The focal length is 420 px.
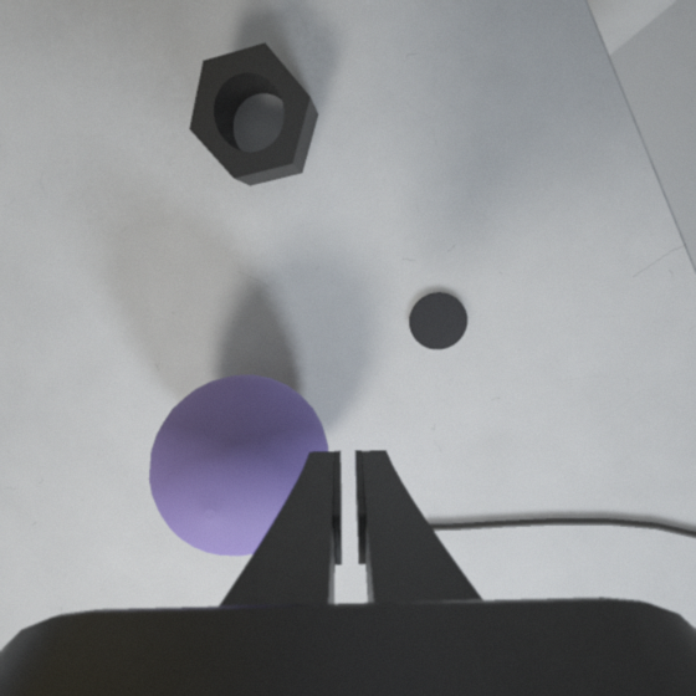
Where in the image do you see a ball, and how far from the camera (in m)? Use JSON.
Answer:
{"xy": [231, 460], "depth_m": 0.130}

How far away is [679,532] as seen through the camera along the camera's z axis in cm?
19.0

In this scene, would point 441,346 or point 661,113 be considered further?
point 661,113

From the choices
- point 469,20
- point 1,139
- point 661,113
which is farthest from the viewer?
point 661,113

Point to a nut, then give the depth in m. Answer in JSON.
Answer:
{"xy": [225, 100], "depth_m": 0.151}

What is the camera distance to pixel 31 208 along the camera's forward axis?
178 millimetres

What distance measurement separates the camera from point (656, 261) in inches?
6.52

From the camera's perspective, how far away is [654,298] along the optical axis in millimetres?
169

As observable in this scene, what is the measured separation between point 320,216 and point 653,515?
0.201 metres

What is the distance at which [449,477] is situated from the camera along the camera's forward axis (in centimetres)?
19.5

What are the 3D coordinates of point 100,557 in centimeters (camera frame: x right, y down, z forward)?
(-13.1, 11.1, 22.0)

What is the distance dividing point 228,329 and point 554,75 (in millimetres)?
162

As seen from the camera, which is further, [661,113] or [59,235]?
[661,113]

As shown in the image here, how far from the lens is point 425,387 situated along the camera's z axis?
0.185m

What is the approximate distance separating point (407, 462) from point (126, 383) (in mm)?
136

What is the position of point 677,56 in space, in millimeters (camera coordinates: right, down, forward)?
(701, -619, 886)

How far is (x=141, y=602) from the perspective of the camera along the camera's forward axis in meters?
0.225

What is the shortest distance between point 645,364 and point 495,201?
3.70 inches

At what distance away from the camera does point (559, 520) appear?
0.193 metres

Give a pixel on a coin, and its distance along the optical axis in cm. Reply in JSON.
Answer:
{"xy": [438, 321], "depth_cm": 17.5}
